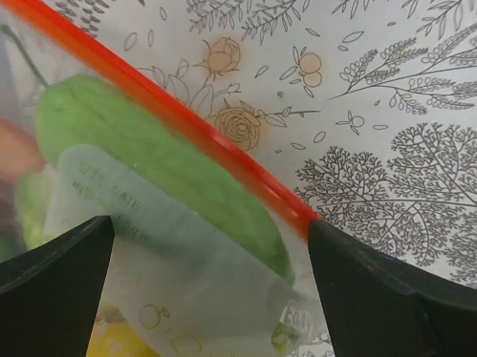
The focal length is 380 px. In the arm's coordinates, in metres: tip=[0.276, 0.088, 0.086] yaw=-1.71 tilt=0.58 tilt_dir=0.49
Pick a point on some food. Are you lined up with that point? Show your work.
Food: at (82, 110)
Where the gripper would land: (208, 226)
Error right in the image ≈ -0.047 m
Error up in the image ≈ 0.045 m
Image right, in the arm's axes = (cos(yaw), sin(yaw)) = (cos(-1.71), sin(-1.71)) = (-0.139, -0.990)
Image up, in the arm's axes = (-sin(yaw), cos(yaw)) = (0.990, -0.139)
Move = error right * image right + error up * image up = -0.047 * (-0.139, -0.990) + 0.045 * (0.990, -0.139) = (0.051, 0.040) m
New position = tip + move = (0.276, 0.088) + (0.051, 0.040) = (0.327, 0.128) m
Length of the move = sqrt(0.051^2 + 0.040^2) = 0.065 m
Lined up (within 0.02 m)? 0.065 >= 0.02, so no
